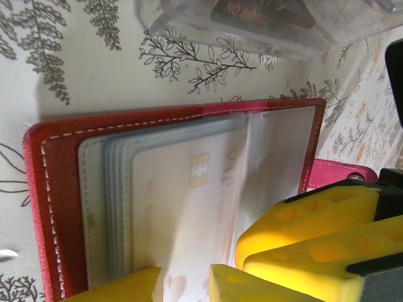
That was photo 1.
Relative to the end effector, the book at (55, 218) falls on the left.
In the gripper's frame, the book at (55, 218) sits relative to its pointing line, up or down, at 0.033 m up.
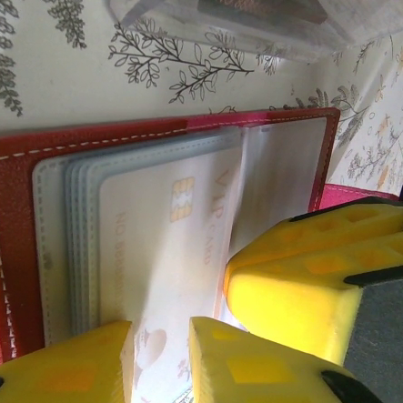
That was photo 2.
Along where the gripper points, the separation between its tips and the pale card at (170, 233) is 0.012 m.
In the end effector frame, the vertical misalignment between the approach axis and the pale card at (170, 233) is 0.024 m up.
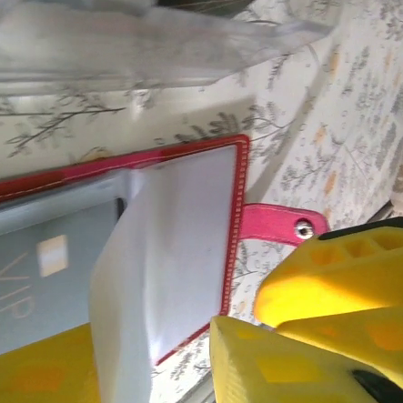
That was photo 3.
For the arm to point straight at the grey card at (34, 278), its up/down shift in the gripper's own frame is 0.012 m up.
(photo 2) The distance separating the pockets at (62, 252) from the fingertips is 0.037 m.
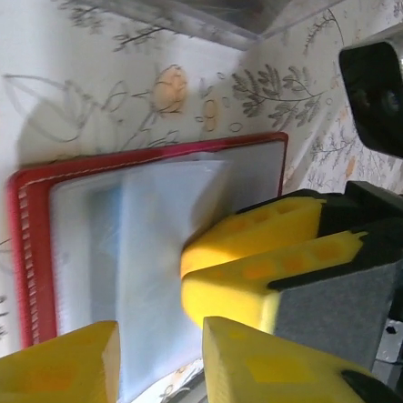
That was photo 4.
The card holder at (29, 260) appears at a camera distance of 0.101 m.
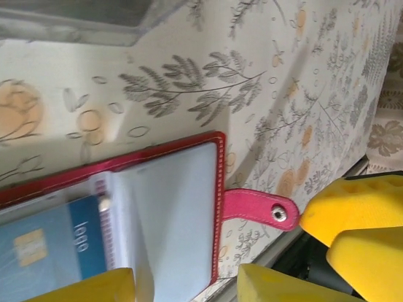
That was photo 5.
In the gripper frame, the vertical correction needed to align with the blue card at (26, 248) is 0.012 m up.
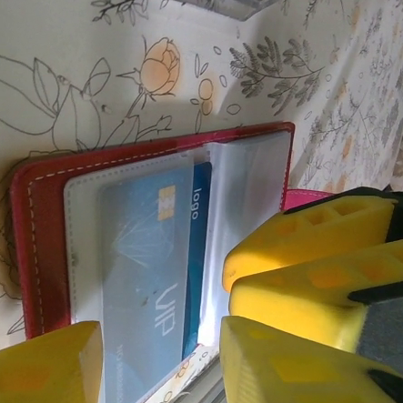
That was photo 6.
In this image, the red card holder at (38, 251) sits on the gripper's left.
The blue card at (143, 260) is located 0.027 m from the end effector's fingertips.
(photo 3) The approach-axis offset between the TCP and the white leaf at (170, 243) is 0.053 m.
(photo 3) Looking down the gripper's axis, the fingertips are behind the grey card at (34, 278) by 0.008 m.
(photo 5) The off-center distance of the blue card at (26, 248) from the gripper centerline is 0.051 m left.
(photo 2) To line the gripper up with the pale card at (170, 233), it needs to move 0.002 m right.
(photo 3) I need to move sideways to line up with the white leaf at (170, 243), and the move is 0.004 m right.
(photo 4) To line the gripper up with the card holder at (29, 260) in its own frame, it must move 0.013 m up.
